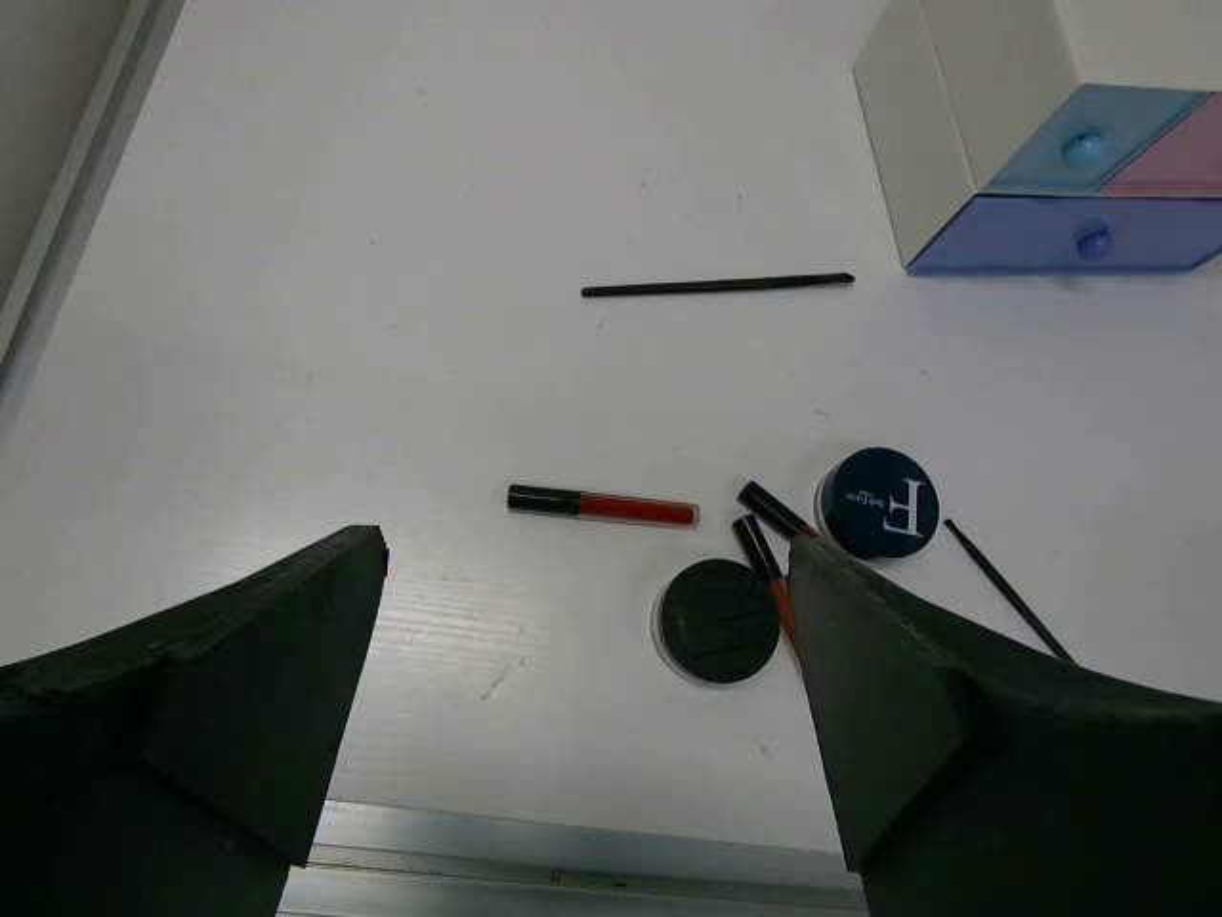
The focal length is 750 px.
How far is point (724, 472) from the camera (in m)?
0.43
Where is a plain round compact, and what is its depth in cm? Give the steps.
Pixel: (716, 623)
Edges: (716, 558), (716, 682)
Size in pixels = 682 − 558 = 124 px
Real size ≈ 6.1 cm
Depth = focal length × real size / size in pixels = 750 × 6.1 / 124 = 36.9 cm
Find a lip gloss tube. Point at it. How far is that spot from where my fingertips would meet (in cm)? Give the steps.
Where the fingertips would meet: pixel (580, 549), depth ≈ 14.9 cm
Lip gloss tube: pixel (602, 507), depth ≈ 40.4 cm
Forward = object depth − fingertip depth = 40.4 − 14.9 = 25.5 cm
Right of the fingertips ≈ 0.1 cm
Down from the fingertips ≈ 0.6 cm
Total distance = √(forward² + right² + down²) = √(25.5² + 0.1² + 0.6²) = 25.5 cm
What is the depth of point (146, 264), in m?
0.41
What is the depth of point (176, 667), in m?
0.08
